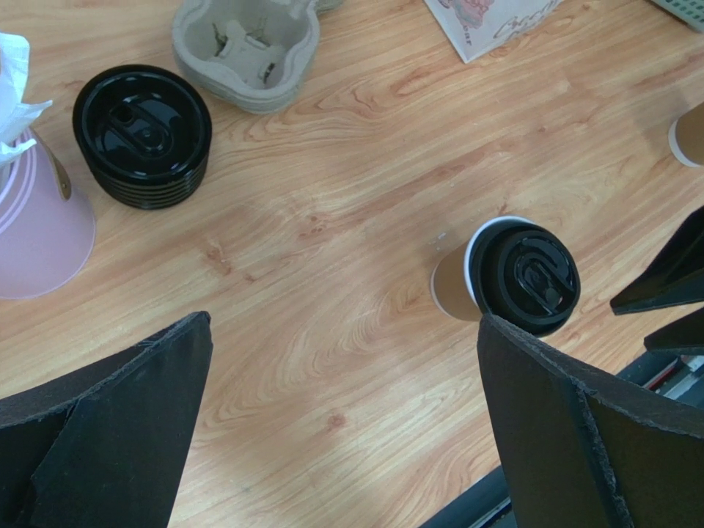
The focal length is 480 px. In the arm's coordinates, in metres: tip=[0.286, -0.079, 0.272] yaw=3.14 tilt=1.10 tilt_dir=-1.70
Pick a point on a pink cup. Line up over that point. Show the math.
Pink cup: pixel (15, 255)
Going straight down, the gripper lands at: (271, 355)
Error right in the picture ~ -0.160 m
Error up in the picture ~ 0.052 m
Picture right, in the arm's axes = (cos(yaw), sin(yaw)) = (cos(3.14), sin(3.14)) = (-1.000, 0.002)
Picture up, in the arm's axes = (-sin(yaw), cos(yaw)) = (-0.002, -1.000)
Move = error right * picture right + error up * picture up = -0.160 * (-1.000, 0.002) + 0.052 * (-0.002, -1.000) = (0.160, -0.052) m
Goal = tip + move = (0.286, -0.079) + (0.160, -0.052) = (0.446, -0.131) m
Distance to move = sqrt(0.160**2 + (-0.052)**2) = 0.168 m
Lined up to begin with (within 0.02 m)? 0.168 >= 0.02, so no
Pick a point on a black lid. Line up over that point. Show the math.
Black lid: pixel (142, 123)
Going straight down, the gripper lands at: (271, 355)
Error right in the picture ~ -0.105 m
Error up in the picture ~ 0.161 m
Picture right, in the arm's axes = (cos(yaw), sin(yaw)) = (cos(3.14), sin(3.14)) = (-1.000, 0.002)
Picture up, in the arm's axes = (-sin(yaw), cos(yaw)) = (-0.002, -1.000)
Move = error right * picture right + error up * picture up = -0.105 * (-1.000, 0.002) + 0.161 * (-0.002, -1.000) = (0.105, -0.161) m
Goal = tip + move = (0.286, -0.079) + (0.105, -0.161) = (0.391, -0.240) m
Distance to move = sqrt(0.105**2 + (-0.161)**2) = 0.192 m
Lined up to begin with (within 0.02 m)? 0.192 >= 0.02, so no
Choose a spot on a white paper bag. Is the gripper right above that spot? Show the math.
White paper bag: pixel (481, 23)
Going straight down, the gripper lands at: (271, 355)
Error right in the picture ~ 0.182 m
Error up in the picture ~ 0.316 m
Picture right, in the arm's axes = (cos(yaw), sin(yaw)) = (cos(3.14), sin(3.14)) = (-1.000, 0.002)
Picture up, in the arm's axes = (-sin(yaw), cos(yaw)) = (-0.002, -1.000)
Move = error right * picture right + error up * picture up = 0.182 * (-1.000, 0.002) + 0.316 * (-0.002, -1.000) = (-0.183, -0.316) m
Goal = tip + move = (0.286, -0.079) + (-0.183, -0.316) = (0.103, -0.395) m
Distance to move = sqrt((-0.183)**2 + (-0.316)**2) = 0.365 m
Lined up (within 0.02 m)? 0.365 >= 0.02, so no
